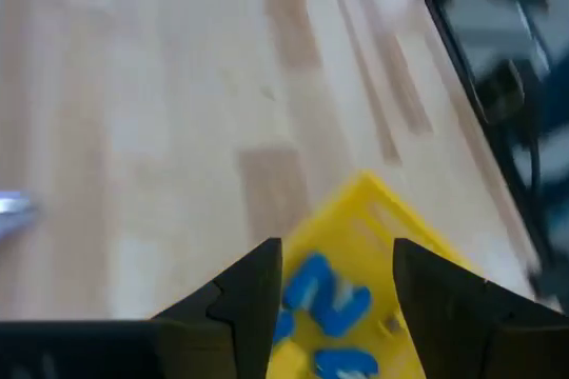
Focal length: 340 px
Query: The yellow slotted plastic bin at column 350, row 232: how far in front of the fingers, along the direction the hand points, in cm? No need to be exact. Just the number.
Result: 13
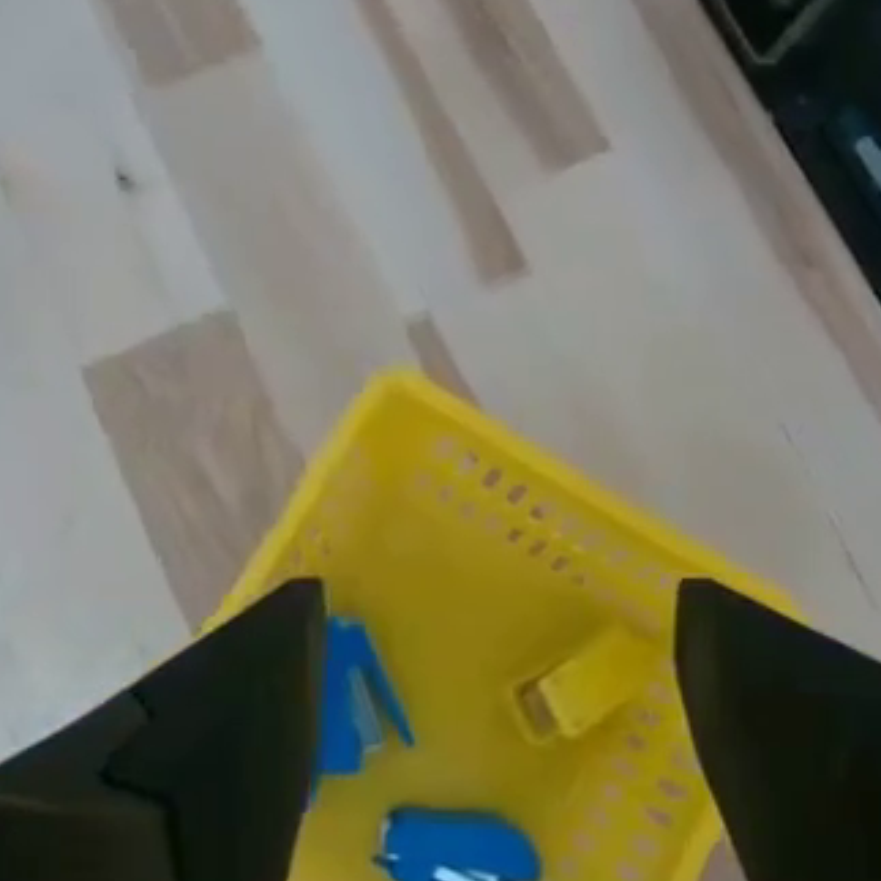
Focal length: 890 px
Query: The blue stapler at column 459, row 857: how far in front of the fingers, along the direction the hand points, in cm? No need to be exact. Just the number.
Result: 7
